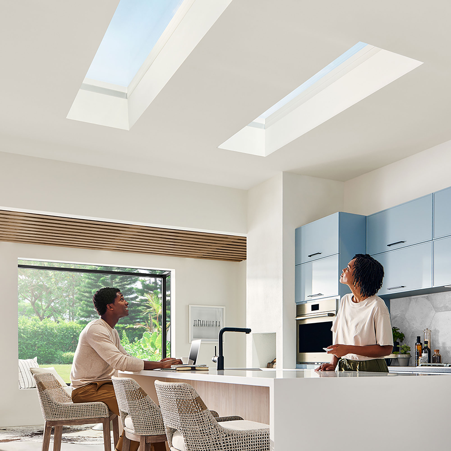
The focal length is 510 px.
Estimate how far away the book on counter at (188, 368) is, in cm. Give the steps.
Endpoints: (172, 368), (208, 367)
True size ≈ 21.5 cm
Size in the image = √((208 - 172)² + (368 - 367)²) = 36 px
Distance from the camera = focal length × true size / size in the image = 510 × 21.5 / 36 = 304.6 cm
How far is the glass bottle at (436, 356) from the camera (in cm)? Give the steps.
Endpoints: (436, 349), (436, 363)
True size ≈ 11.3 cm
Size in the image = 363 - 349 = 14 px
Distance from the camera = focal length × true size / size in the image = 510 × 11.3 / 14 = 411.6 cm
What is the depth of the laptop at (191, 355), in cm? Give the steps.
Endpoints: (199, 339), (176, 368)
True size ≈ 24.6 cm
Size in the image = √((199 - 176)² + (368 - 339)²) = 37 px
Distance from the camera = focal length × true size / size in the image = 510 × 24.6 / 37 = 339.1 cm
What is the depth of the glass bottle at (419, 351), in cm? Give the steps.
Endpoints: (418, 336), (418, 365)
True size ≈ 24.7 cm
Size in the image = 365 - 336 = 29 px
Distance from the camera = focal length × true size / size in the image = 510 × 24.7 / 29 = 434.4 cm
